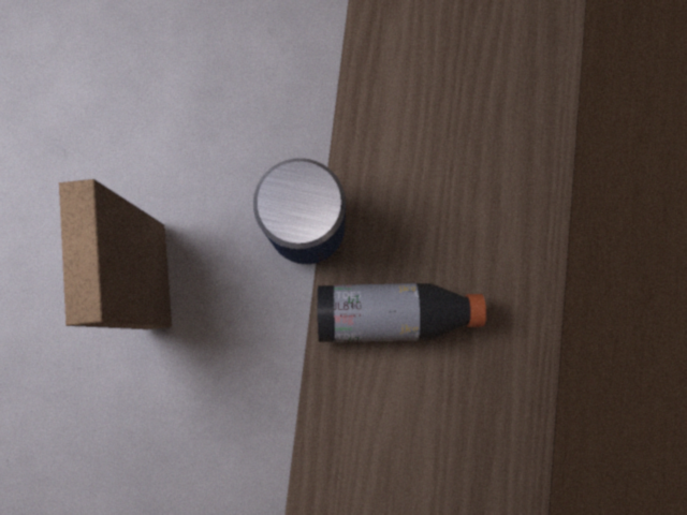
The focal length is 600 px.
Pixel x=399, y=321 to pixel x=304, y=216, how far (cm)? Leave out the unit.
13

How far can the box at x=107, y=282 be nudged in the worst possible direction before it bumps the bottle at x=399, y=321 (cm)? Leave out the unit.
14

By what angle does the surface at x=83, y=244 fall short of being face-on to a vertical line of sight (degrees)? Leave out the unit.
0

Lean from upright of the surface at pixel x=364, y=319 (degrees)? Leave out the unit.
75

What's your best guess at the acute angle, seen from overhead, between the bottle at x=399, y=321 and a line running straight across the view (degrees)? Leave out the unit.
1

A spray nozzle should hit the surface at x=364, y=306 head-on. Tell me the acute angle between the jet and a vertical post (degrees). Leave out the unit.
11

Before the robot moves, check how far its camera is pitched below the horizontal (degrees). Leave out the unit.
82

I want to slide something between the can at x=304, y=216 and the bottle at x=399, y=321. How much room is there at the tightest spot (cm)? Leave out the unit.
2

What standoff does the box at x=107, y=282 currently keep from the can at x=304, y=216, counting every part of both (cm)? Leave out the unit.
10

